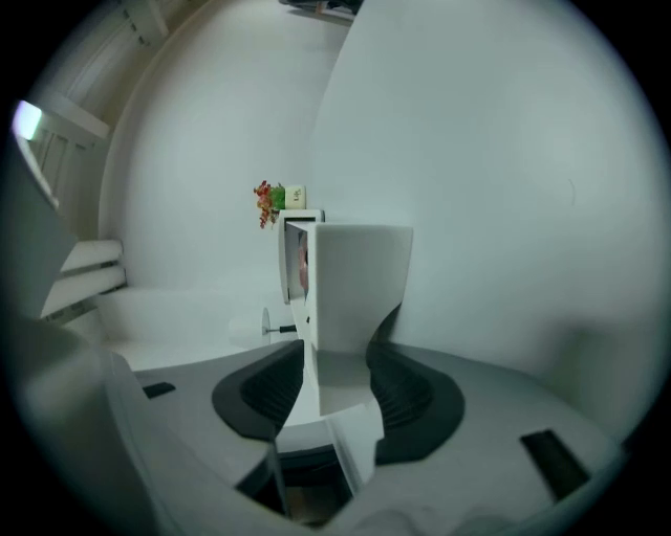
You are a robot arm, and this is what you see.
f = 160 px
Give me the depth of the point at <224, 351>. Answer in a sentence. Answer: The image puts the point at <224, 351> at a depth of 81.7 centimeters.
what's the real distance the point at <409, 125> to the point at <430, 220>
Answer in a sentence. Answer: Taking depth into account, the point at <409, 125> and the point at <430, 220> are 5.9 centimeters apart.
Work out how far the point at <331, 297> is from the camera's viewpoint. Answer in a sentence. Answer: Relative to the camera, the point at <331, 297> sits at a depth of 8.4 centimeters.
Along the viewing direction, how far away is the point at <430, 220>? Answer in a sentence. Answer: The z-distance from the camera to the point at <430, 220> is 7.1 centimeters.
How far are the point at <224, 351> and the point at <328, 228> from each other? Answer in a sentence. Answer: The point at <224, 351> and the point at <328, 228> sit about 118.1 centimeters from each other.
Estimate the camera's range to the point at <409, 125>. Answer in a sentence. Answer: As far as I can tell, the point at <409, 125> is 6.9 centimeters from the camera.
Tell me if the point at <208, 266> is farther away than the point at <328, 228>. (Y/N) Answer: Y.
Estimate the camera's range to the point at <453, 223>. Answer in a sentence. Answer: The z-distance from the camera to the point at <453, 223> is 5.8 centimeters.
